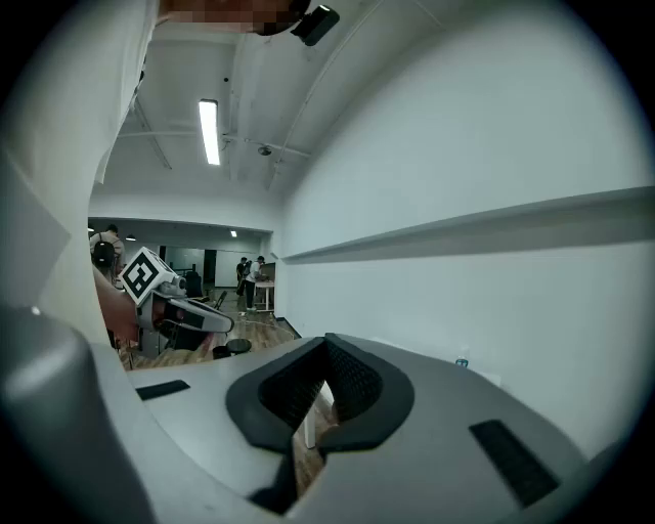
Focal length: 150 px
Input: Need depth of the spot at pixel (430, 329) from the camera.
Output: 0.76 m, roughly.
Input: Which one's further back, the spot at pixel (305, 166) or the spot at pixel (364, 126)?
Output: The spot at pixel (305, 166) is farther.
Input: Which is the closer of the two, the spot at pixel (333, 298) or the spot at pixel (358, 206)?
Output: That's the spot at pixel (358, 206).
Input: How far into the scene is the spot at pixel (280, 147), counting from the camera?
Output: About 2.05 m.
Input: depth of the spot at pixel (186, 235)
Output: About 4.23 m from the camera.
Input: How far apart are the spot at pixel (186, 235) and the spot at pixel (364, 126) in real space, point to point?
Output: That's roughly 5.93 m.
